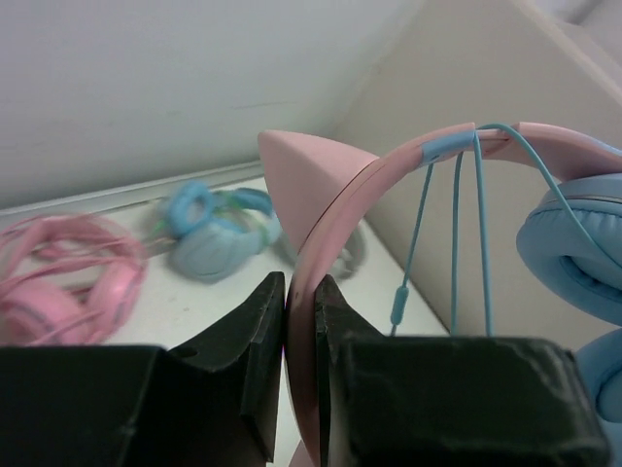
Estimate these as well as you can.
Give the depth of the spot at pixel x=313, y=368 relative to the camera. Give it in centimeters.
12.0
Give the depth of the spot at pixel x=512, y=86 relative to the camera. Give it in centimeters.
74.5
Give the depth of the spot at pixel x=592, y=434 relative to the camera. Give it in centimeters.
3.0
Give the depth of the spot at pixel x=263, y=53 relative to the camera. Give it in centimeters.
65.8
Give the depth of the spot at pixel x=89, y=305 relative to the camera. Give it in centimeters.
45.7
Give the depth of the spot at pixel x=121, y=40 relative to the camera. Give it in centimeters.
48.5
